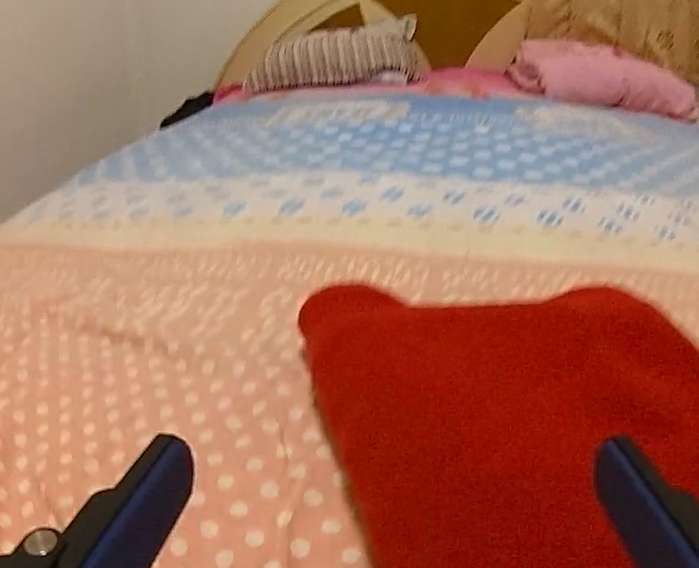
Prompt: Pixel (x=552, y=161) vs pixel (x=478, y=10): is the first one farther from the camera?
a. Yes b. No
Response: b. No

Prompt: Depth estimate for pixel (x=415, y=213), please.
a. 90.6 centimeters b. 52.5 centimeters c. 30.5 centimeters
Response: b. 52.5 centimeters

Prompt: is the camera less than 58 centimeters away from the polka-dot bedspread near (x=85, y=393)
a. No b. Yes
Response: b. Yes

Prompt: Please determine whether pixel (x=469, y=323) is closer to the camera than the red knit garment near (x=529, y=472).
a. Yes b. No
Response: b. No

